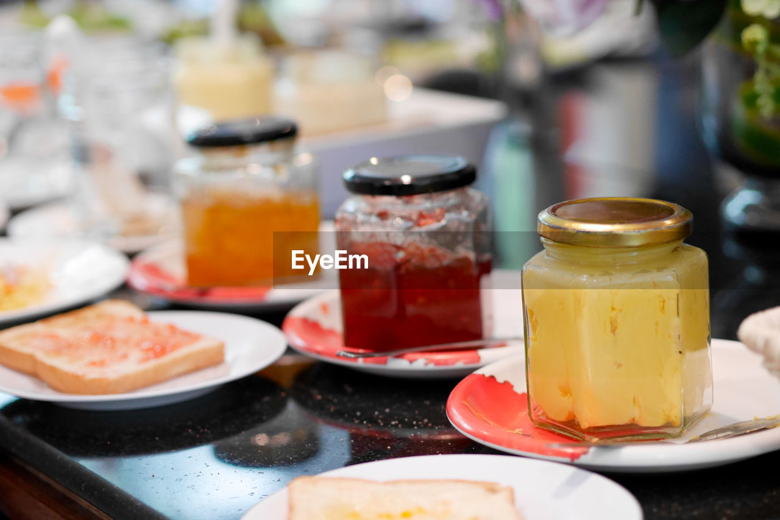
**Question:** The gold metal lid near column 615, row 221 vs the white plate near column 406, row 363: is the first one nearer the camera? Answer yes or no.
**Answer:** Yes.

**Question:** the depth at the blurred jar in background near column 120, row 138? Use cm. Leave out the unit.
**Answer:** 102.7

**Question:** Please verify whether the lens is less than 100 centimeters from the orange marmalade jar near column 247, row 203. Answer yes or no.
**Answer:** Yes.

